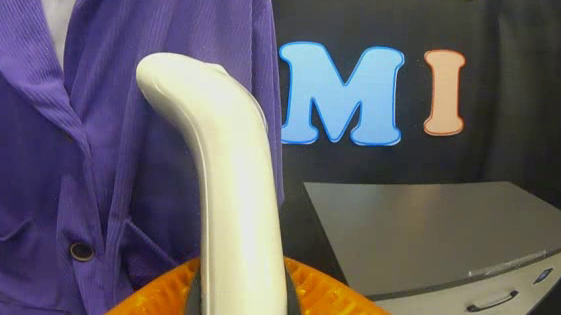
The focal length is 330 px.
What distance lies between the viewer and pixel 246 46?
253 millimetres

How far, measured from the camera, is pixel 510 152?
92.5 centimetres

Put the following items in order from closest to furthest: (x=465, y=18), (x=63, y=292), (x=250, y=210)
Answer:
(x=250, y=210) → (x=63, y=292) → (x=465, y=18)

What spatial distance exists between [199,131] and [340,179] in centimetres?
80.9

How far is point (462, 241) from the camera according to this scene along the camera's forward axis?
40.2 cm

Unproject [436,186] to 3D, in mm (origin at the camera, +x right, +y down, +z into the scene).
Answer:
(315, 74, 609)

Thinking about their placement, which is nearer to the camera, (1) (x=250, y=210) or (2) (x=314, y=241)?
(1) (x=250, y=210)

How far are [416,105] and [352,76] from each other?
0.743 ft

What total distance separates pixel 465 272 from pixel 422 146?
2.180 feet

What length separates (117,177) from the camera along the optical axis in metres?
0.22

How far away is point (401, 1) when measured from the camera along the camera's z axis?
83.0cm

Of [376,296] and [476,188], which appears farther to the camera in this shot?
[476,188]

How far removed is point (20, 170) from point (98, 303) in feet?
0.50

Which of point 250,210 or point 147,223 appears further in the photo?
point 147,223

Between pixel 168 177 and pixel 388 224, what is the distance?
0.33m

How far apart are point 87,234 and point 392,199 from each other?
1.525 ft

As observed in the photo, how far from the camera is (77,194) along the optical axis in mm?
223

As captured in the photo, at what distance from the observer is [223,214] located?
11.4cm

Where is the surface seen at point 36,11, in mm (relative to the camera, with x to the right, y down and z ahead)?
(-203, -135, 191)

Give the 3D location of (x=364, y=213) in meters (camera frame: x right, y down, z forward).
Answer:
(0.127, 0.098, 0.479)

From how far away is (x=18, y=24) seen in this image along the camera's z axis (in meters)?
0.18

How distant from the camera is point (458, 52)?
0.89m

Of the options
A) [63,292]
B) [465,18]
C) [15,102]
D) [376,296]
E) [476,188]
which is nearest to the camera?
[15,102]
